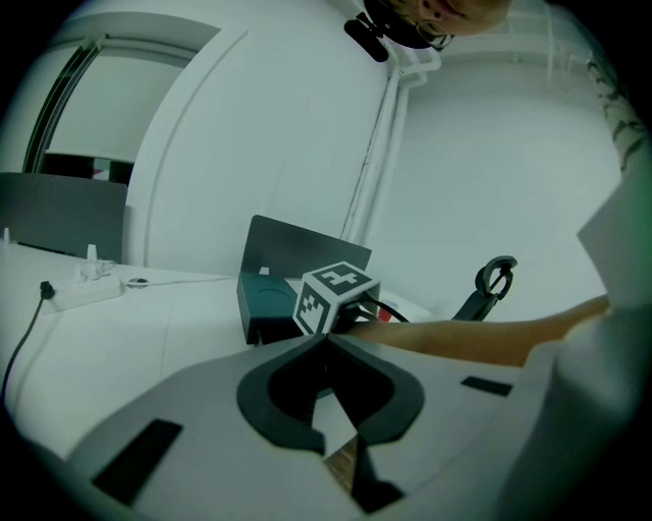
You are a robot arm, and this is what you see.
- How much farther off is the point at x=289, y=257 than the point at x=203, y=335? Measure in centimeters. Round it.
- 43 cm
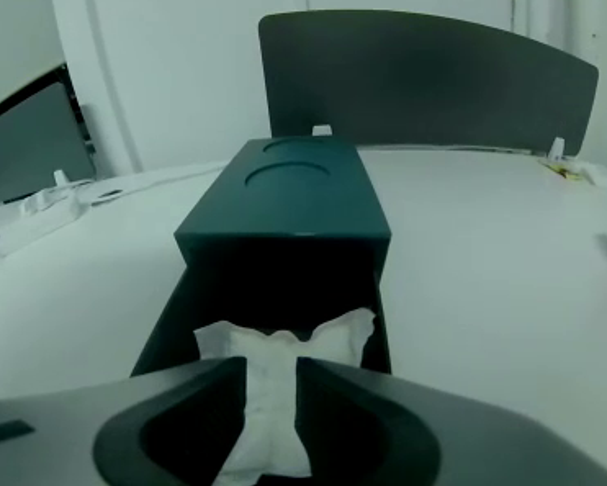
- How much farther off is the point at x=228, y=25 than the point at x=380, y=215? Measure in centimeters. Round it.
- 22 cm
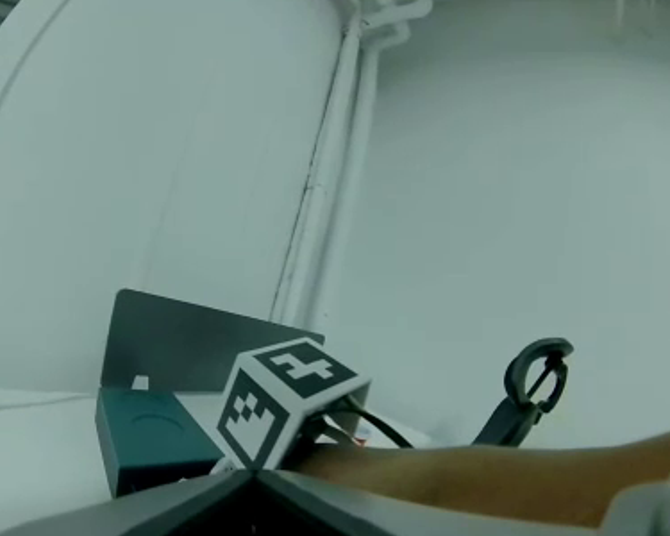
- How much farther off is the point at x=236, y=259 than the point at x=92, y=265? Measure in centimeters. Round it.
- 38 cm
